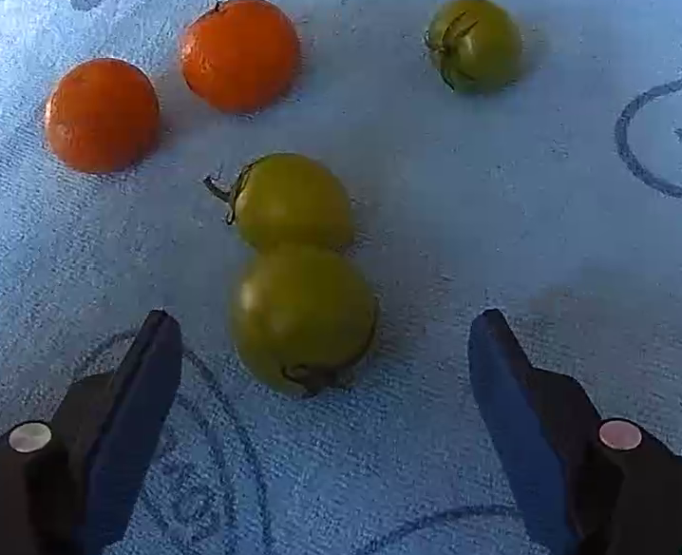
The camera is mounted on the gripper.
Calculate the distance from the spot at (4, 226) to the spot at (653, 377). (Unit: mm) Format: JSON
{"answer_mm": 210}

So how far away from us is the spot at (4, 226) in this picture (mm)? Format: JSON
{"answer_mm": 188}

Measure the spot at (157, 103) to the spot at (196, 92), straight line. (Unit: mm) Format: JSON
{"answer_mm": 15}

